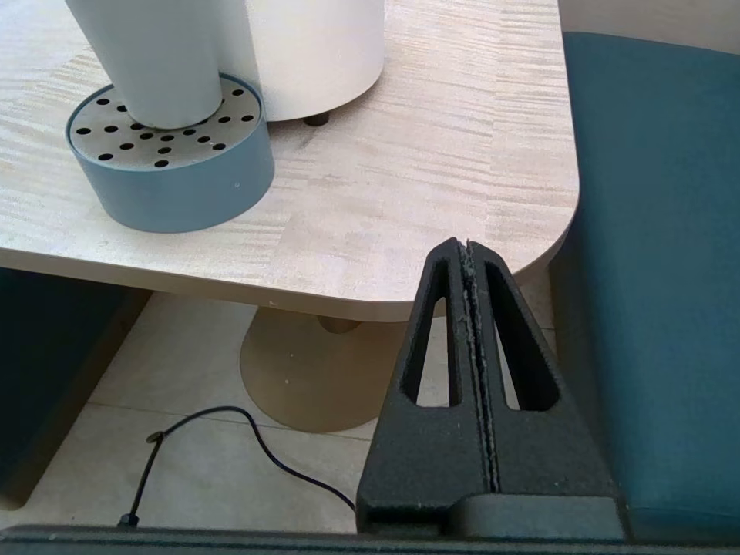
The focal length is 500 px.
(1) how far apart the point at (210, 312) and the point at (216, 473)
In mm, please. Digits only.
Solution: 378
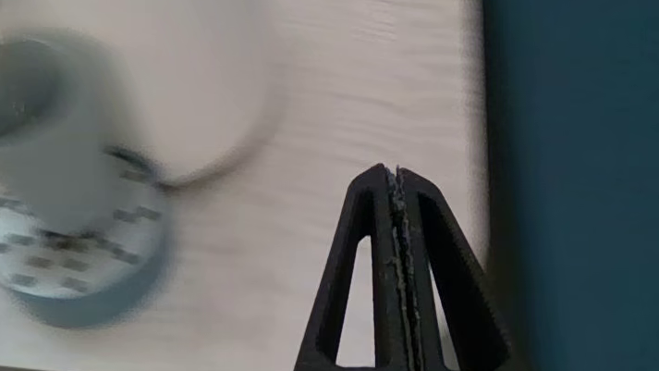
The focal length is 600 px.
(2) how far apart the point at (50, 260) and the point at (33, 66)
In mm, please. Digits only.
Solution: 120
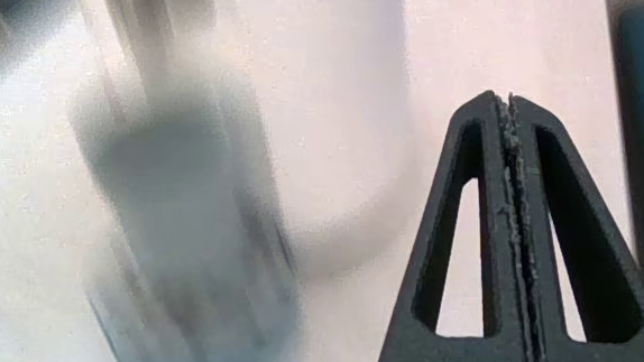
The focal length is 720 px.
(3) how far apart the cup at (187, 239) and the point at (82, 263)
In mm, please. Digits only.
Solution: 160
